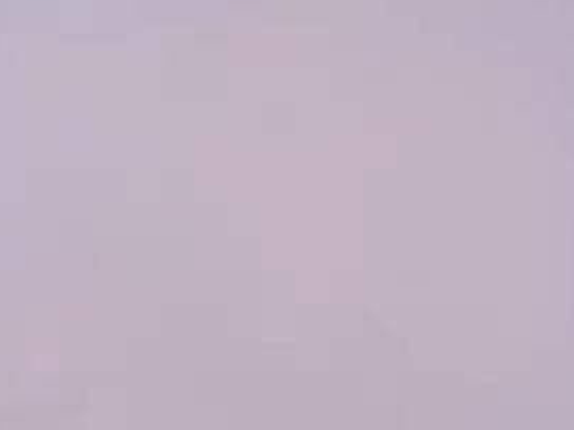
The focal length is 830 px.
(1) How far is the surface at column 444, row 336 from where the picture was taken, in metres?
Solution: 0.279 m
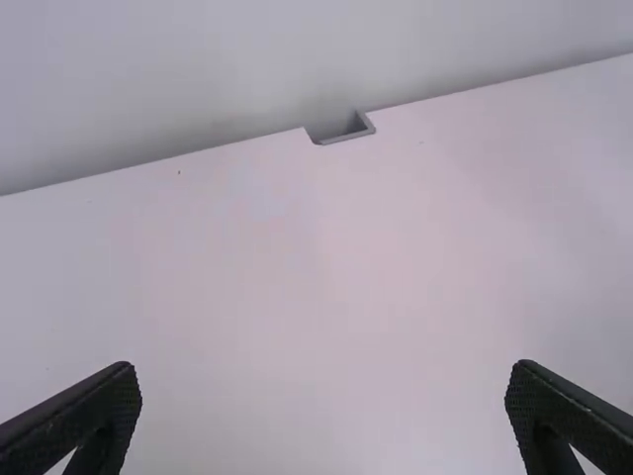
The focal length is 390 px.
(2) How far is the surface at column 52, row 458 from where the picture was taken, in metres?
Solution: 0.065 m
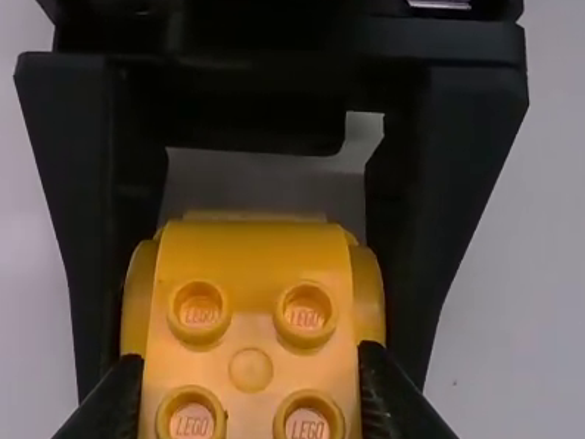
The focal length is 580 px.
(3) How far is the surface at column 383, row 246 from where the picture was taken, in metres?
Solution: 0.123 m
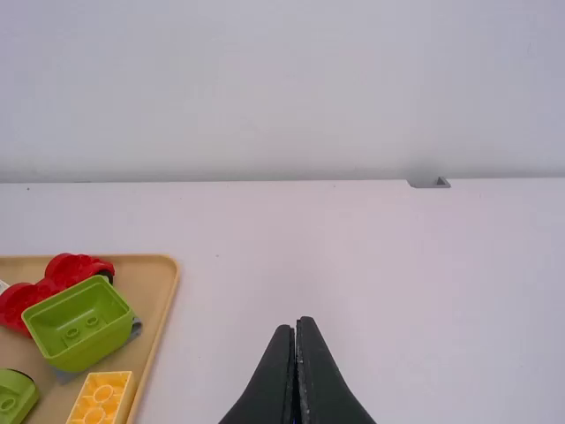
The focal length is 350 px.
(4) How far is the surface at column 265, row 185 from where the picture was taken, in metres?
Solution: 0.553 m
